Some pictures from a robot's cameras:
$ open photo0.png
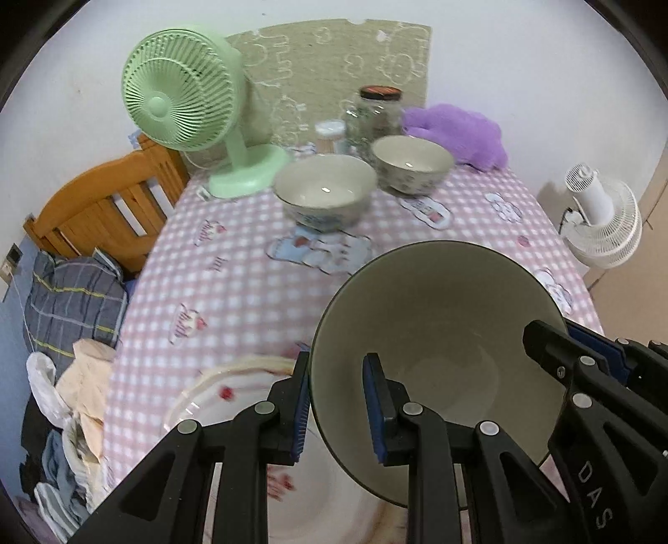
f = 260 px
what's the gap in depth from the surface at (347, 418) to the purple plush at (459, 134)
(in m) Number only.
0.277
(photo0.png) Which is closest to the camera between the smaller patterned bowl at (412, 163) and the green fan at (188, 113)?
green fan
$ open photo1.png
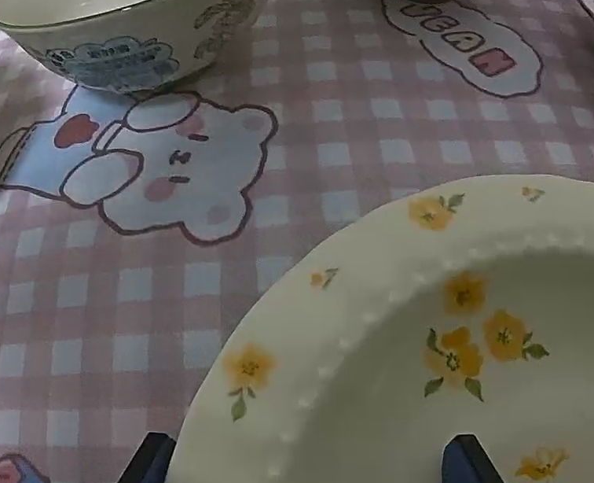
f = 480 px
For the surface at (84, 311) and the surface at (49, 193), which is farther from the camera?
surface at (49, 193)
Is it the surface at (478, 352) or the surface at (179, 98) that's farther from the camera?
surface at (179, 98)
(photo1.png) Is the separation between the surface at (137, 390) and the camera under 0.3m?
Yep
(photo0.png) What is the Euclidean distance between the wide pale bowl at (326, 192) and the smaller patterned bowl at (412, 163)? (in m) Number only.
0.157
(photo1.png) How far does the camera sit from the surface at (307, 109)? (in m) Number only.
0.196
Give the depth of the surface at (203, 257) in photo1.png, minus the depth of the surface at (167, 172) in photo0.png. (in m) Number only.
-0.295
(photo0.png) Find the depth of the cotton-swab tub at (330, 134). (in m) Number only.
0.381
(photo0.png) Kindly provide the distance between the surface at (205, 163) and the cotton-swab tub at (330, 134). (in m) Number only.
0.323
